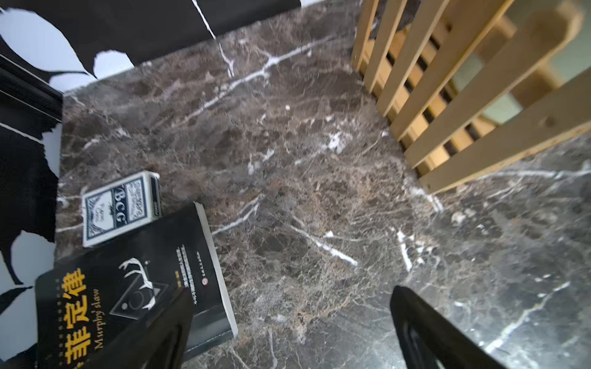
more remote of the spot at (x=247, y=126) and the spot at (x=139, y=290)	The spot at (x=247, y=126).
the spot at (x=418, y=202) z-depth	24.1 cm.
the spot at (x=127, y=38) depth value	32.7 cm.
